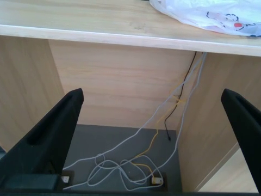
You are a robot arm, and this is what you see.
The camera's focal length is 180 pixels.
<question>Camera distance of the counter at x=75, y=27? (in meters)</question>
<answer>Roughly 0.31m</answer>
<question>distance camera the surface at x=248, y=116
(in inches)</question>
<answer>Roughly 4in</answer>
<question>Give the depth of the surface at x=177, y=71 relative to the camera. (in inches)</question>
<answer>Roughly 37in</answer>
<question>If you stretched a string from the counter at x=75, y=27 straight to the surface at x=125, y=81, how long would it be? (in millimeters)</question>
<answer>Roughly 721mm</answer>
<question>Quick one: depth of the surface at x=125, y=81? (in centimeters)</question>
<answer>Roughly 102cm</answer>
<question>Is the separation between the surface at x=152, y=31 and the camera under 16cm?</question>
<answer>No</answer>
